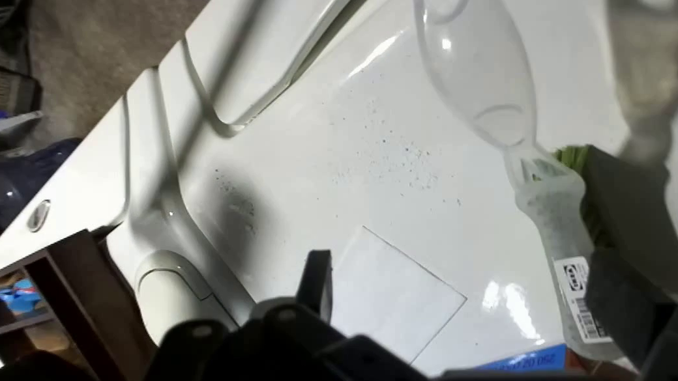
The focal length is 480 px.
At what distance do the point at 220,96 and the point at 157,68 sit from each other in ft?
0.49

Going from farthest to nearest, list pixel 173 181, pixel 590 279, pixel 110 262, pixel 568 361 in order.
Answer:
pixel 110 262
pixel 173 181
pixel 568 361
pixel 590 279

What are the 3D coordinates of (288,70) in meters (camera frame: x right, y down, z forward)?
(-0.040, -0.097, 0.392)

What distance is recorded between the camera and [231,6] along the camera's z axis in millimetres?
454

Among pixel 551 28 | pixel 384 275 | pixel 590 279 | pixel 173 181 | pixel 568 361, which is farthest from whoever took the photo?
pixel 173 181

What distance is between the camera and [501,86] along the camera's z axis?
295mm

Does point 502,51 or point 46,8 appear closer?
point 502,51

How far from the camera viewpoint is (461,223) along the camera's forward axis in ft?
1.15

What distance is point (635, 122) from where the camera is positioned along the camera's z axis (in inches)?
10.49

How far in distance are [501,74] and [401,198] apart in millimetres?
122

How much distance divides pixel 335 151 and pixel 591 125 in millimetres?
188

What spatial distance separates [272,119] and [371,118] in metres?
0.10

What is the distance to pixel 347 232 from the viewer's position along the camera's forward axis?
41.8 cm

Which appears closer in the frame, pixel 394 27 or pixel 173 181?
pixel 394 27

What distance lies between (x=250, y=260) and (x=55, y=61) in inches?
85.45

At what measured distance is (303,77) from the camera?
14.90 inches

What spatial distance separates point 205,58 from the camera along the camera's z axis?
48.2 centimetres

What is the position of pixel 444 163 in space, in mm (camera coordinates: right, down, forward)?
(76, -19, 339)

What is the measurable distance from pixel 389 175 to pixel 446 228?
0.06 metres

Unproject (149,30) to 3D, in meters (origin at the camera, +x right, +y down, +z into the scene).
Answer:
(-0.682, -0.580, 1.809)

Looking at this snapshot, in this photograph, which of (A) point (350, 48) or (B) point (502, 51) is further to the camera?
(A) point (350, 48)

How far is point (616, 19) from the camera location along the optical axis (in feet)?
0.82

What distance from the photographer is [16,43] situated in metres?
2.34
